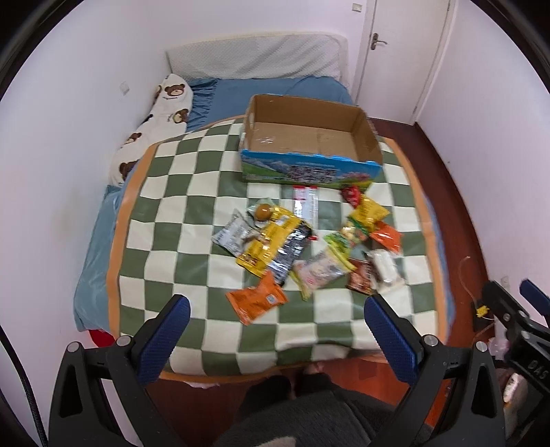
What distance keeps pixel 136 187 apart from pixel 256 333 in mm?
525

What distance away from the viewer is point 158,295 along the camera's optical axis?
0.397 meters

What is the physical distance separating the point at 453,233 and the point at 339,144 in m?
1.547

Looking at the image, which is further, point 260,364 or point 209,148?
point 209,148

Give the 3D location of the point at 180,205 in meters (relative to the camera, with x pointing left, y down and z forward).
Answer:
(0.248, -0.064, 0.488)

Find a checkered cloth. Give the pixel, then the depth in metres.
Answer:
(193,213), 0.479 metres

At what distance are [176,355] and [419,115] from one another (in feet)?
9.217

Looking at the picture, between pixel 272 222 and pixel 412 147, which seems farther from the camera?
pixel 412 147

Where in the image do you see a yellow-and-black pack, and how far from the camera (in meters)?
(275, 246), 0.450 meters

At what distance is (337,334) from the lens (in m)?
0.380

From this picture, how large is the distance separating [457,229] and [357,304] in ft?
5.655

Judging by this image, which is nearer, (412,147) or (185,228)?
(185,228)

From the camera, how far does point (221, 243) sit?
1.475ft

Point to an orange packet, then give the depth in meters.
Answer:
[256,299], 0.406 meters

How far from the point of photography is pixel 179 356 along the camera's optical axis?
0.344 meters

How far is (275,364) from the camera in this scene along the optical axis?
0.363 meters

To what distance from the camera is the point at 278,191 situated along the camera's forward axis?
0.511 meters

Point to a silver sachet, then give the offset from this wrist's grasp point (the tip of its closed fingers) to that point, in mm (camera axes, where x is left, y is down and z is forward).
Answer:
(232, 236), offset (102, -24, 326)

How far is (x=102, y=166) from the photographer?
868mm

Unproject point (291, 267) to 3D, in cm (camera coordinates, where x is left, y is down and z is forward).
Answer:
(-2.5, 7.6, 44.1)

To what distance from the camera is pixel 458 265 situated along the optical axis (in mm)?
1245
